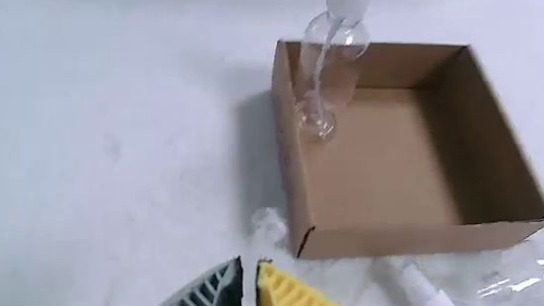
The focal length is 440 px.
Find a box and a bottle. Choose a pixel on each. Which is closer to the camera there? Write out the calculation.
Box: pixel (484, 126), depth ≈ 32.4 cm
Bottle: pixel (330, 62), depth ≈ 28.6 cm
Comparison: 28.6 < 32.4
Answer: bottle
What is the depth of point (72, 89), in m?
0.344
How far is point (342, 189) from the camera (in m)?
0.321
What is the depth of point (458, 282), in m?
0.295
